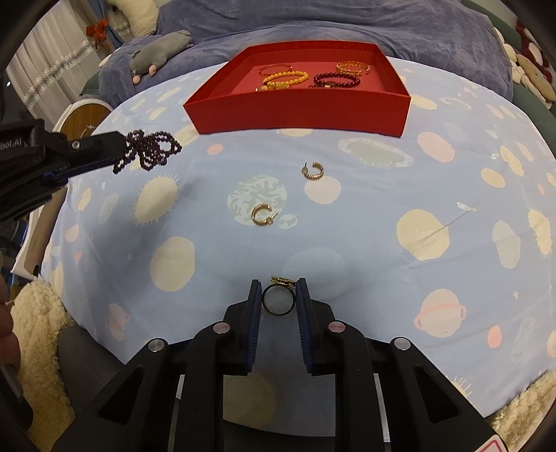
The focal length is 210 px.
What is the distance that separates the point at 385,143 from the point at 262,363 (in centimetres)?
21.5

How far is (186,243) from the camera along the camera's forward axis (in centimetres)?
16.9

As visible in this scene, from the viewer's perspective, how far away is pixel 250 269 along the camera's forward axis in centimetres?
14.9

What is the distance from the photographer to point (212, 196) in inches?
7.36

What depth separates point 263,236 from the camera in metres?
0.159

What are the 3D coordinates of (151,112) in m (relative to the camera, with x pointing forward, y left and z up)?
(0.331, 0.261, 0.248)

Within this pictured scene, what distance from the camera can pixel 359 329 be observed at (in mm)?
117

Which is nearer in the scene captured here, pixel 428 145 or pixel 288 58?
pixel 428 145

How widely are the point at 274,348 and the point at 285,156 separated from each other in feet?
0.527

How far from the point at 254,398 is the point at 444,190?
0.723 ft

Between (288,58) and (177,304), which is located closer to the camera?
(177,304)

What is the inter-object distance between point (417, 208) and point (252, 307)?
14.3cm

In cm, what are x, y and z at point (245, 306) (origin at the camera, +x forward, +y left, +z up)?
(9.7, 1.6, -3.4)

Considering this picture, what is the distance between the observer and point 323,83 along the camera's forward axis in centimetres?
24.5

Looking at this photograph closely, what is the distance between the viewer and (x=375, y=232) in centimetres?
14.3

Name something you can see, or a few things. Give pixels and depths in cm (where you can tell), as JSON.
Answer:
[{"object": "gold ring", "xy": [278, 300]}, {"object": "red tray", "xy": [298, 111], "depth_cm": 18.7}]

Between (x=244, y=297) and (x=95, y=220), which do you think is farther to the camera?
(x=95, y=220)

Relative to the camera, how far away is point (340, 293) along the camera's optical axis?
5.10 inches
